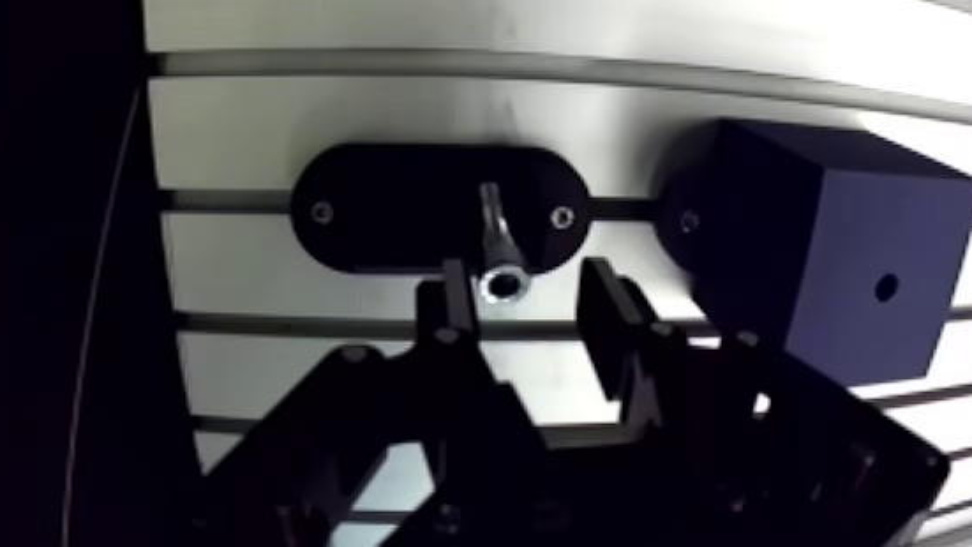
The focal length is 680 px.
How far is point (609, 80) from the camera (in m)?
0.232
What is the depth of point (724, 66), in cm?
22.2
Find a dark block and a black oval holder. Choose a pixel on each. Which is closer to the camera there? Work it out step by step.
Dark block: pixel (828, 263), depth: about 17.2 cm
Black oval holder: pixel (367, 210), depth: about 22.6 cm
Depths: 17.2 < 22.6
Closer: dark block
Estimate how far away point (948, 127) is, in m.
0.226
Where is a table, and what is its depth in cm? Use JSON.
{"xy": [545, 9], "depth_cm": 21.7}
